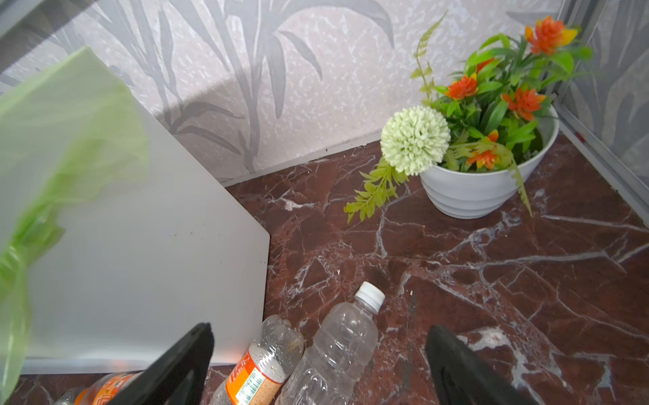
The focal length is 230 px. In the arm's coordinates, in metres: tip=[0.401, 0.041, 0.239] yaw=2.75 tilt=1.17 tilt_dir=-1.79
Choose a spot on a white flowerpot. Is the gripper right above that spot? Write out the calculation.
White flowerpot: at (465, 194)
Going straight down, the gripper lands at: (390, 373)
Gap right in the image ≈ 0.121 m
Gap up in the image ≈ 0.142 m
Image right, in the arm's axes = (cos(yaw), sin(yaw)) = (cos(2.75), sin(2.75)) = (-0.924, 0.382)
Image up, in the arm's axes = (-sin(yaw), cos(yaw)) = (-0.382, -0.924)
Move = gap right · image right + gap up · image up = 0.121 · (-0.924, 0.382) + 0.142 · (-0.382, -0.924) = (-0.166, -0.085) m
New position = tip + move = (0.401, 0.041) + (-0.166, -0.085) = (0.235, -0.044) m
Distance to move = √((-0.166)² + (-0.085)²) = 0.186 m
Lined up (within 0.02 m)? 0.186 ≥ 0.02, so no
